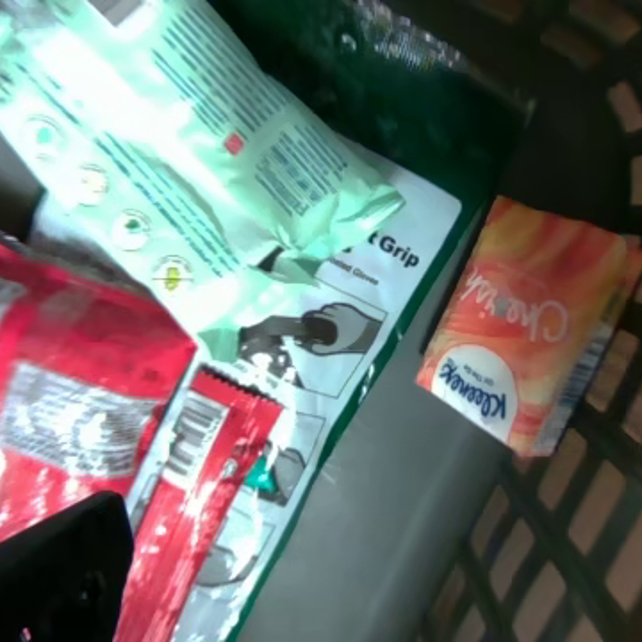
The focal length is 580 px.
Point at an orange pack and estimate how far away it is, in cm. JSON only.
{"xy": [543, 275], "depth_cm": 17.9}
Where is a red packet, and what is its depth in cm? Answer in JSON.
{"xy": [225, 421], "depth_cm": 20.4}
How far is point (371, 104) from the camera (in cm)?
19.7
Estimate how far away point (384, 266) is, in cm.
20.6
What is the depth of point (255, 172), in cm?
17.5
